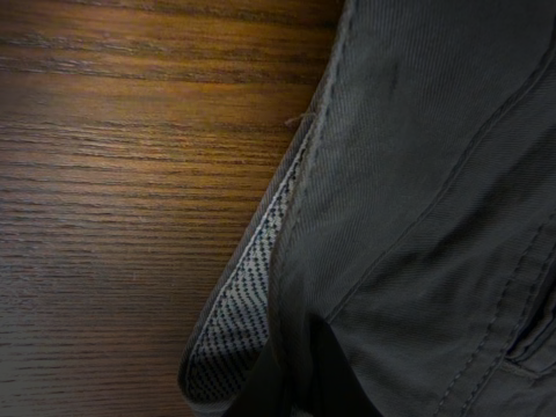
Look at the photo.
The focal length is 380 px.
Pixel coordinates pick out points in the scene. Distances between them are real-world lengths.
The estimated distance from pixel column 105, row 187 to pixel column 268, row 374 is 51 millimeters.
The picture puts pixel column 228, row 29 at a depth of 73 millimeters.
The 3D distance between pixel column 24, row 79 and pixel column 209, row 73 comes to 33 millimeters.
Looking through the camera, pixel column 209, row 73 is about 75 millimeters away.
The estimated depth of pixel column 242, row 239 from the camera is 90 millimeters.
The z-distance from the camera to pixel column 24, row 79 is 73 millimeters.
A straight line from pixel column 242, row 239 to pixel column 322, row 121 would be 33 millimeters long.
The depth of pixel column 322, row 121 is 79 millimeters.
